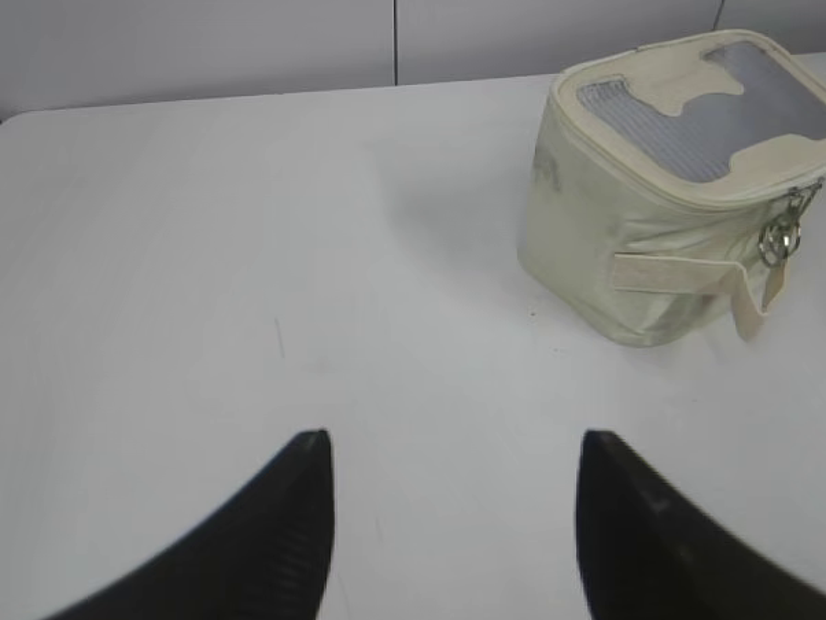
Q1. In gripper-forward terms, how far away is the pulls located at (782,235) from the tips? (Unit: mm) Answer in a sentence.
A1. Measured along the approach axis, the fingertips are short of the pulls located at (782,235) by 337 millimeters.

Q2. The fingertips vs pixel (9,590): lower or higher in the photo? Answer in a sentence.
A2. In the photo, the fingertips appear higher than pixel (9,590).

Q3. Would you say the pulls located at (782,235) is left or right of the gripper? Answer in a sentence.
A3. The side of the gripper that the pulls located at (782,235) is on is the right.

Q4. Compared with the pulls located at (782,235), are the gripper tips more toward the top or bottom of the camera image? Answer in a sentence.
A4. The gripper tips are nearer the bottom of the camera image than the pulls located at (782,235).

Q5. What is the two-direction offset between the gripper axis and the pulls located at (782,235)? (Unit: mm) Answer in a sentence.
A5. The in-plane displacement from the gripper axis to the pulls located at (782,235) amounts to 223 millimeters to the right and 51 millimeters down.

